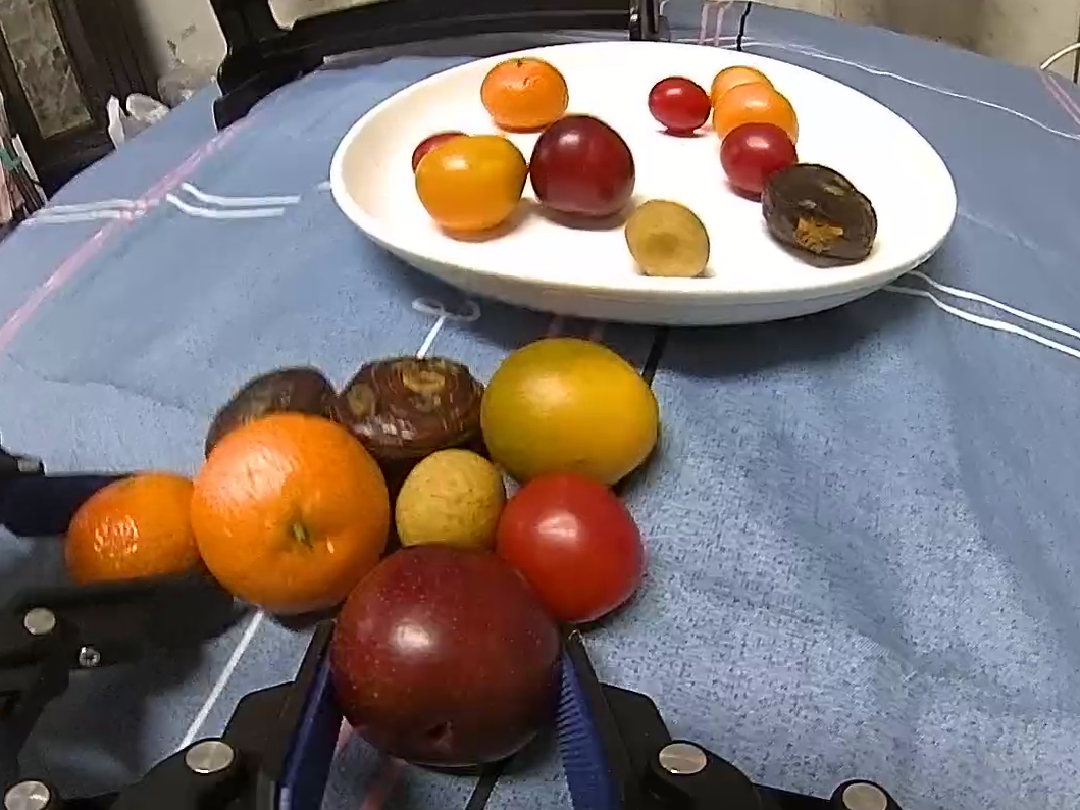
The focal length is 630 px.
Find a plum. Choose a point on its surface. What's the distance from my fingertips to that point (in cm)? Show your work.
Where the fingertips would meet: pixel (453, 652), depth ≈ 12.9 cm
Plum: pixel (446, 654), depth ≈ 9.5 cm
Ahead = object depth - fingertip depth = 9.5 - 12.9 = -3.4 cm
Right of the fingertips ≈ -0.1 cm
Down from the fingertips ≈ -1.0 cm
Straight-line distance = √(ahead² + right² + down²) = √((-3.4)² + (-0.1)² + (-1.0)²) = 3.5 cm
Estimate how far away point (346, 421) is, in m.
0.16
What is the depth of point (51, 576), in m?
0.17
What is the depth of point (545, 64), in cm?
26.0
